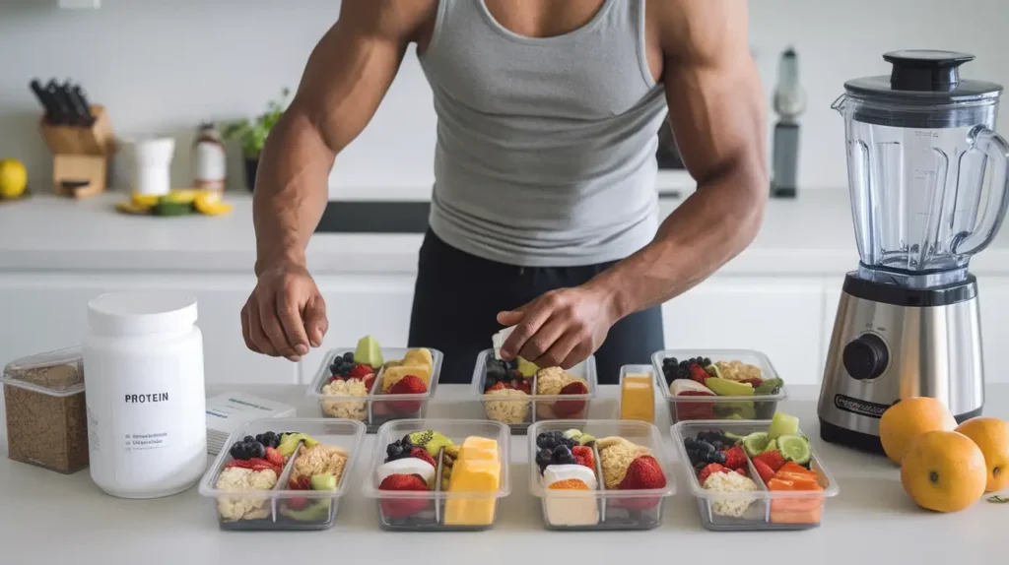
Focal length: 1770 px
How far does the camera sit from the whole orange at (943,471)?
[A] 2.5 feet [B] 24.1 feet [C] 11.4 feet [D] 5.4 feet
[D] 5.4 feet
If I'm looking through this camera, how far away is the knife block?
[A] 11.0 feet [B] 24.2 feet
[A] 11.0 feet
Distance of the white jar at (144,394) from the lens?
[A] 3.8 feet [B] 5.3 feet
[B] 5.3 feet
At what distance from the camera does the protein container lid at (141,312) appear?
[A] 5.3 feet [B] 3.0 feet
[A] 5.3 feet
